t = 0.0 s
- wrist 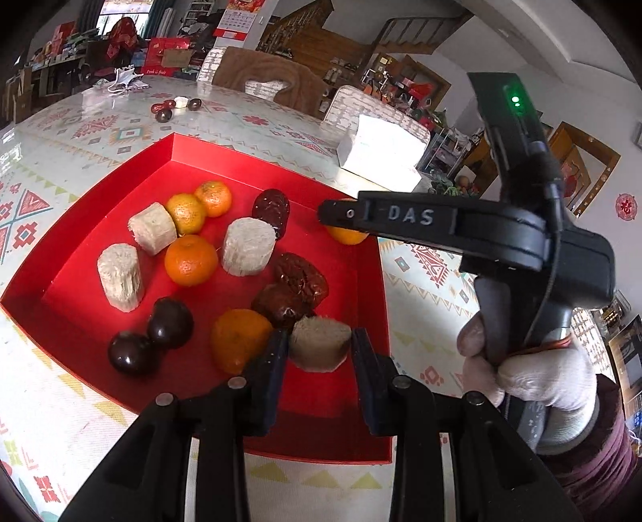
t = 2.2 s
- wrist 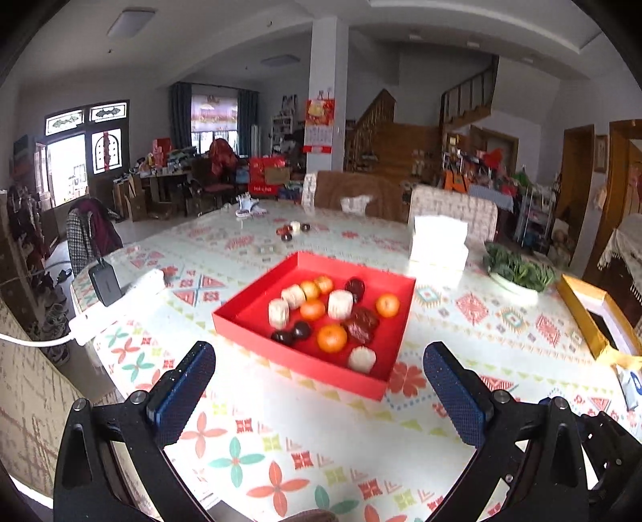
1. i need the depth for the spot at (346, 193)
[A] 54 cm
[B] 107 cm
[B]
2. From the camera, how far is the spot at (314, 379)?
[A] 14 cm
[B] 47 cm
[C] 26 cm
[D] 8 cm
[C]
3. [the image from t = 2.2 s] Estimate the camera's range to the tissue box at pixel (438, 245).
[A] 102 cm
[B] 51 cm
[B]
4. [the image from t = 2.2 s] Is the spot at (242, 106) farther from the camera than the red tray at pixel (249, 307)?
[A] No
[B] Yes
[B]
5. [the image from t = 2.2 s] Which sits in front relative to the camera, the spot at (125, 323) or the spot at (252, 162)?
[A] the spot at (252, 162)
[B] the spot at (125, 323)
[B]
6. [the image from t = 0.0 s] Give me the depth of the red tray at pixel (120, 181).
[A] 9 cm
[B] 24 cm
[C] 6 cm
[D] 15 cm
[D]
